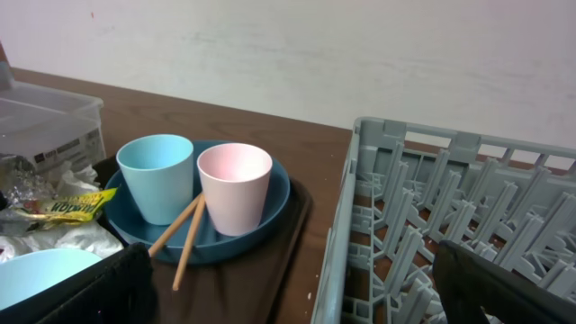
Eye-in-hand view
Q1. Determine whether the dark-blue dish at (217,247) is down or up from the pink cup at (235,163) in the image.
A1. down

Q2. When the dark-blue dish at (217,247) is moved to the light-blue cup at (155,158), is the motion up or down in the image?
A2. up

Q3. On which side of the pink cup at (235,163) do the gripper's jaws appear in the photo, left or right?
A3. right

